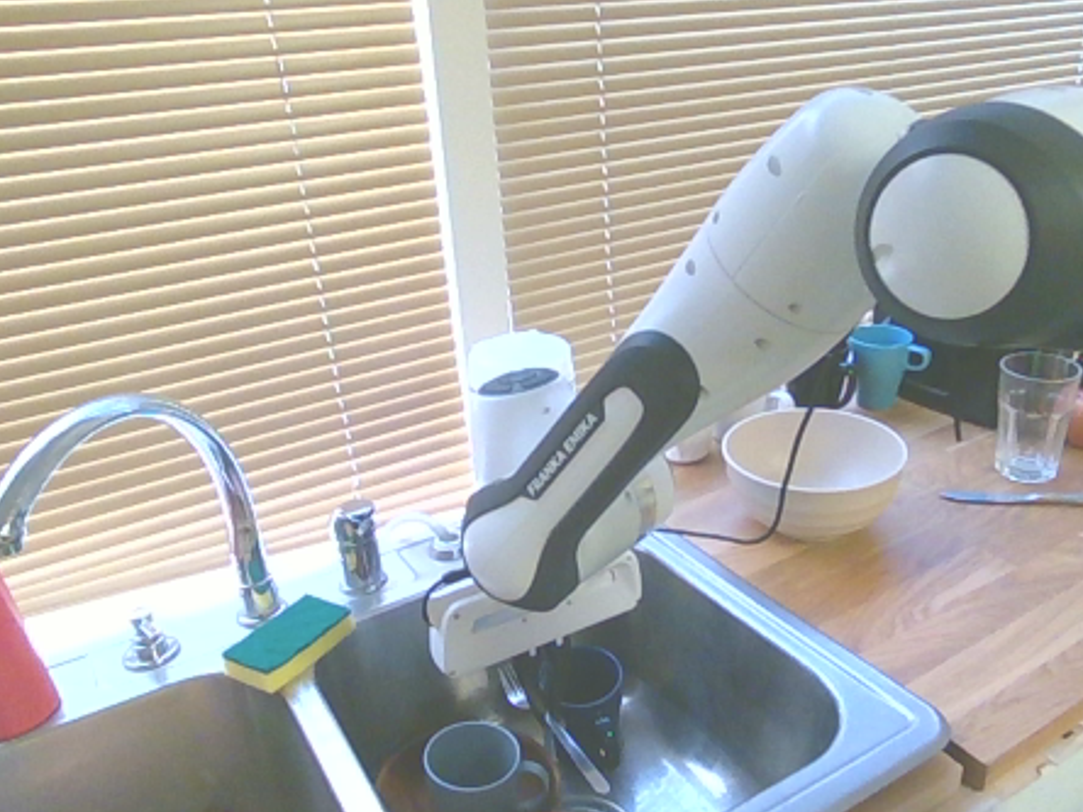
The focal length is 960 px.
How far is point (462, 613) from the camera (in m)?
0.812
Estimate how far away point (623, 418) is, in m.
0.586
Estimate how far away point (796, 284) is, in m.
0.528
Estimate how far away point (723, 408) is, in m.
0.586
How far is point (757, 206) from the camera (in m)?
0.528
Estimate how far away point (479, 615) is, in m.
0.825
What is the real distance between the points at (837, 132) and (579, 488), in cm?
26.5
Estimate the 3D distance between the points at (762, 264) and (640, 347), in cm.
8.8
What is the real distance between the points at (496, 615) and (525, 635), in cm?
3.8
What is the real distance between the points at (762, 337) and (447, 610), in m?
0.393
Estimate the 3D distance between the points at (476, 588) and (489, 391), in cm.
17.6
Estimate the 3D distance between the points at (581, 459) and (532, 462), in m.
0.041
